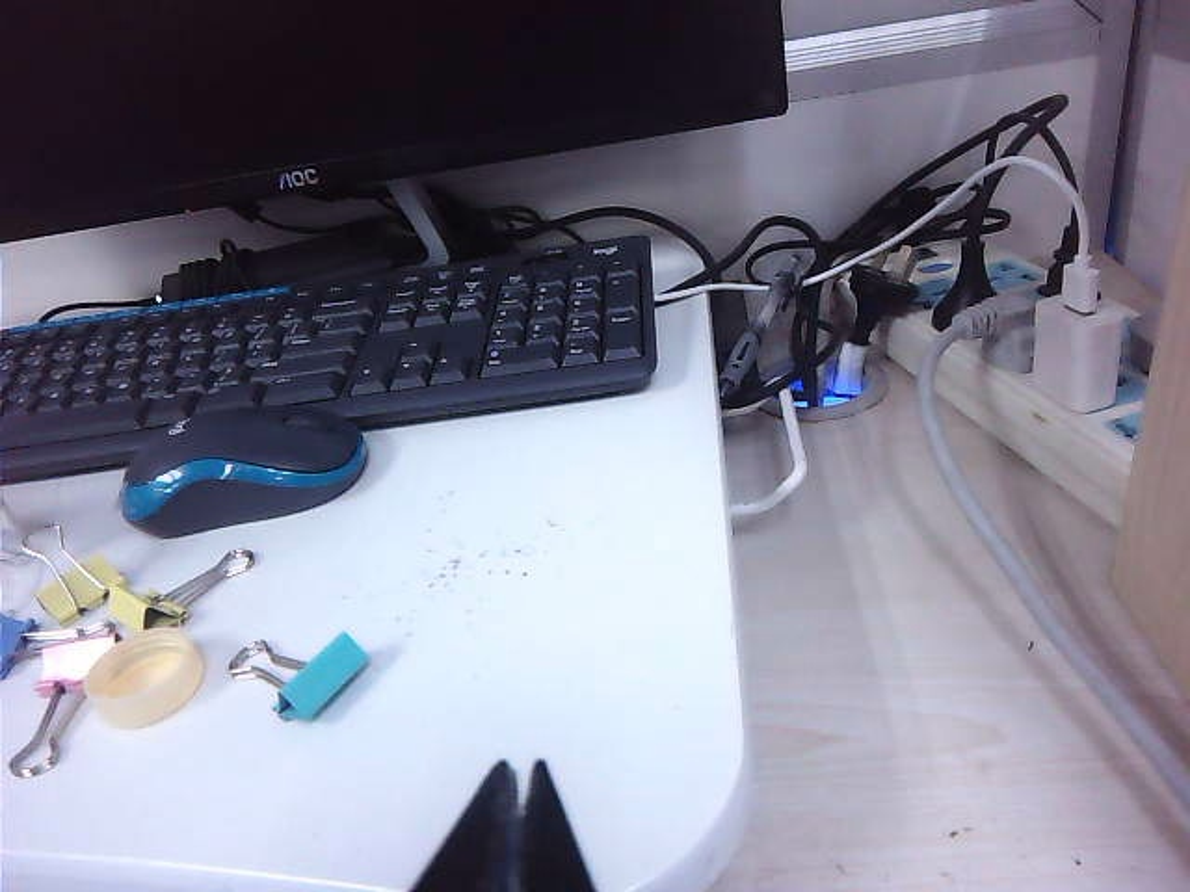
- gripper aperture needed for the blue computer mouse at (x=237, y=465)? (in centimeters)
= 4.8
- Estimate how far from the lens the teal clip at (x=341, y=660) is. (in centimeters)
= 25.4
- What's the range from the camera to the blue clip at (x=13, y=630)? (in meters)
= 0.303
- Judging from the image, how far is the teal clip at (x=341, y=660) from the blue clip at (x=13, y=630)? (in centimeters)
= 14.1
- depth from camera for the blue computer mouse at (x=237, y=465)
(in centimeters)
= 33.6
